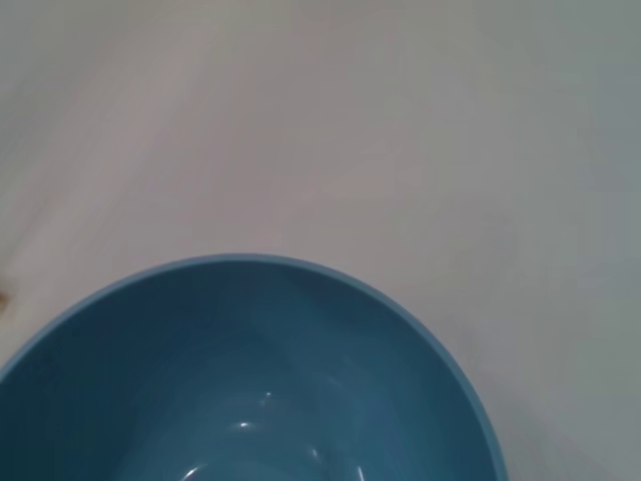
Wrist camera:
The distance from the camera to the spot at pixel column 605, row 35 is 35.5 centimeters.
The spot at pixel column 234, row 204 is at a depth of 35.0 centimeters.
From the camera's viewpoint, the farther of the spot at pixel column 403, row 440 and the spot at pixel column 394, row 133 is the spot at pixel column 394, row 133.
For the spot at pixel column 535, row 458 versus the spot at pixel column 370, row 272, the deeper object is the spot at pixel column 370, row 272.
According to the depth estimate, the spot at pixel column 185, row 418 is 26.1 centimeters from the camera.
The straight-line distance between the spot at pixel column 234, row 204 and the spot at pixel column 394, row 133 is 10.1 centimeters.
